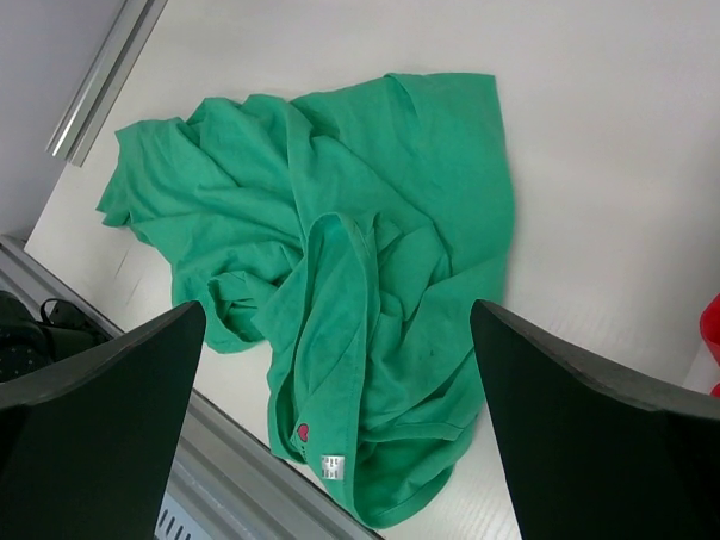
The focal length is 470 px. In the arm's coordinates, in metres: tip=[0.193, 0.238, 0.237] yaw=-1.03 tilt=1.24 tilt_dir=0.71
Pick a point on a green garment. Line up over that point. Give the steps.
Green garment: at (334, 224)
Where the gripper would land: (468, 367)
Gap right in the image ≈ -0.089 m
Gap up in the image ≈ 0.113 m
Image right, in the arm's axes = (cos(yaw), sin(yaw)) = (cos(-1.03), sin(-1.03)) = (0.515, -0.857)
Image up, in the arm's axes = (-sin(yaw), cos(yaw)) = (0.857, 0.515)
Move = gap right * image right + gap up * image up = -0.089 * (0.515, -0.857) + 0.113 * (0.857, 0.515) = (0.051, 0.134) m
Goal = tip + move = (0.193, 0.238) + (0.051, 0.134) = (0.244, 0.372) m
Distance to move = sqrt(0.051^2 + 0.134^2) = 0.143 m
Lined up to begin with (within 0.02 m)? 0.143 >= 0.02, so no
